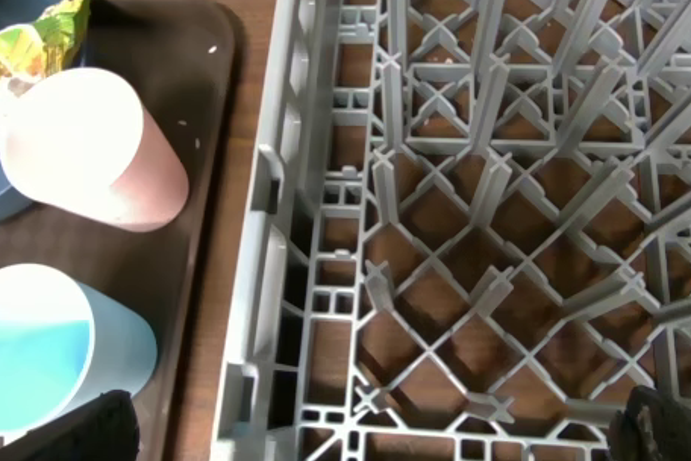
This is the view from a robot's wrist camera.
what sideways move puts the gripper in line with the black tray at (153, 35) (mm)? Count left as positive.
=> 164
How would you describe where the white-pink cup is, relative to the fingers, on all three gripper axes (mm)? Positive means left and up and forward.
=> [156, 5, 194]
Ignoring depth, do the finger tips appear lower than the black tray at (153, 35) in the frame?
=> Yes.
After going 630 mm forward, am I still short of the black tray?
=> No.
